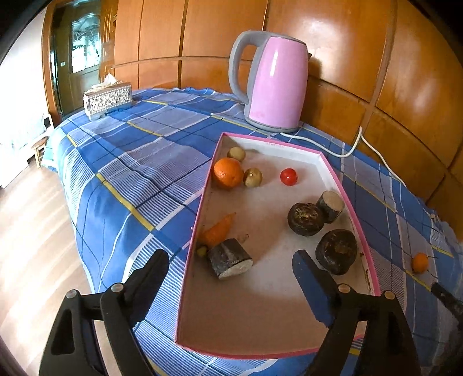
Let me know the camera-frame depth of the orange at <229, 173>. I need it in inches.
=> It's roughly 8.1 in from the lens.
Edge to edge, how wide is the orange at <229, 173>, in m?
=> I'd put it at 0.033 m.
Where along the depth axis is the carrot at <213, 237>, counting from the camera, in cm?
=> It's roughly 15.4 cm from the lens.
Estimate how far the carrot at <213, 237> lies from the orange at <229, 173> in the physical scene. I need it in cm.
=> Roughly 8.4 cm.
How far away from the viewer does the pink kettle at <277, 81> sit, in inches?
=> Approximately 12.1 in.
